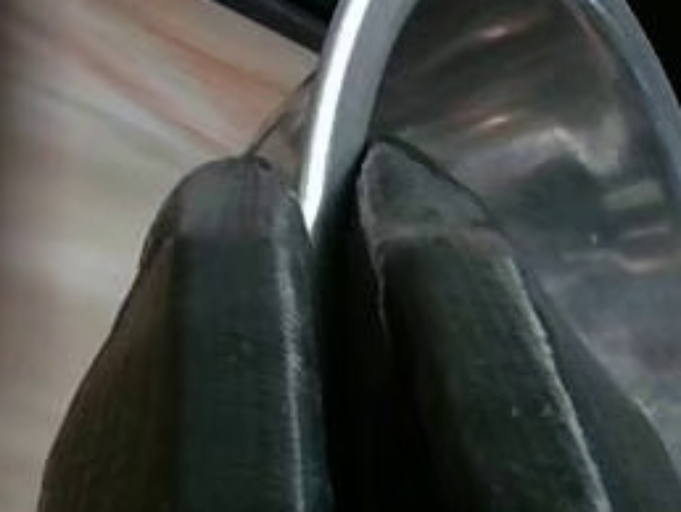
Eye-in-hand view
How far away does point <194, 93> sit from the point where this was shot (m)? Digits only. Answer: 0.653
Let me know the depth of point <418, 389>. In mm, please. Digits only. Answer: 67
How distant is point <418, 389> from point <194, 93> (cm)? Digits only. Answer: 60.4
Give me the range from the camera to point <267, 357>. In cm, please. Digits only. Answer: 6.6
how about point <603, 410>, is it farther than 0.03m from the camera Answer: Yep
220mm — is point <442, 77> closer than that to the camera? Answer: Yep
